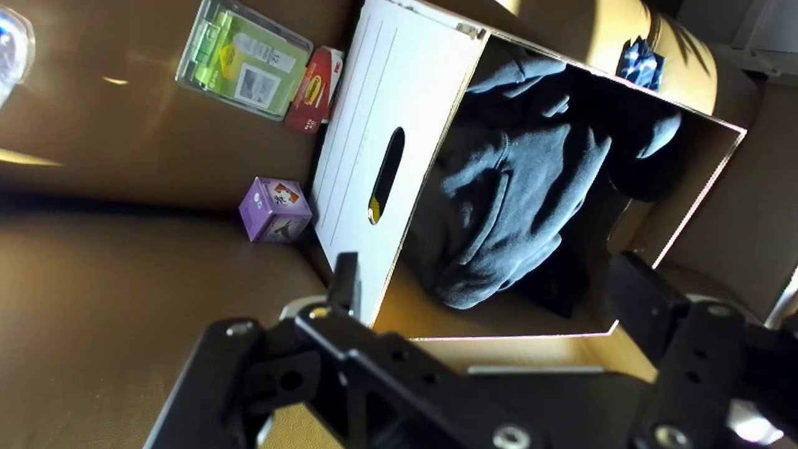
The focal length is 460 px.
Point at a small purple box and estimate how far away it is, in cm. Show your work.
Pixel: (275, 211)
Opposite edges: (239, 208), (311, 212)
Size in pixels = √((311 - 239)² + (212 - 208)²) = 72 px
Physical size ≈ 9.5 cm
Distance from the camera = focal length · physical size / size in pixels = 460 · 9.5 / 72 = 60.7 cm
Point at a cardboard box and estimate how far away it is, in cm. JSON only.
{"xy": [414, 36], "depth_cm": 39.6}
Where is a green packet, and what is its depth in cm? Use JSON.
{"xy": [245, 58], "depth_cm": 47.5}
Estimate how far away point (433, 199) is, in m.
0.483
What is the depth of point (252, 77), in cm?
49.0
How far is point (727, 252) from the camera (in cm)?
118.5
